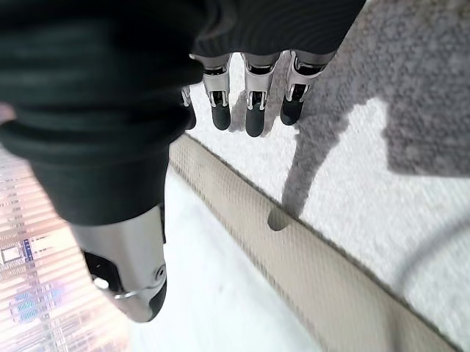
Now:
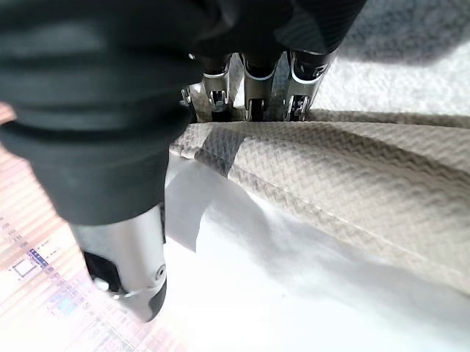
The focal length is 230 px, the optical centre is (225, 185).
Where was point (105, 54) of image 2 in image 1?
on the gripper
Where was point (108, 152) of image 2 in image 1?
on the gripper
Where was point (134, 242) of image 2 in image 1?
on the gripper
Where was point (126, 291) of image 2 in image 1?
on the gripper
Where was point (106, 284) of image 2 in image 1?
on the gripper
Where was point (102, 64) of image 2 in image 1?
on the gripper
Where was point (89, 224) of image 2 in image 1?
on the gripper
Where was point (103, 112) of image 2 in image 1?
on the gripper
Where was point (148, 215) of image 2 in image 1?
on the gripper
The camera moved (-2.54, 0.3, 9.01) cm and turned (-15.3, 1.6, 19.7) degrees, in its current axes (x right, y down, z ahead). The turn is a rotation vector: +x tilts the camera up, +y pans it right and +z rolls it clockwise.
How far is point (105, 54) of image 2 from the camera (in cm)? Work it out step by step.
In image 1: it moves with the camera, so can't triangulate
Depth ~ 4.1 cm
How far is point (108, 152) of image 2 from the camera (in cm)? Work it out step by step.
In image 1: it moves with the camera, so can't triangulate
Depth ~ 4.9 cm
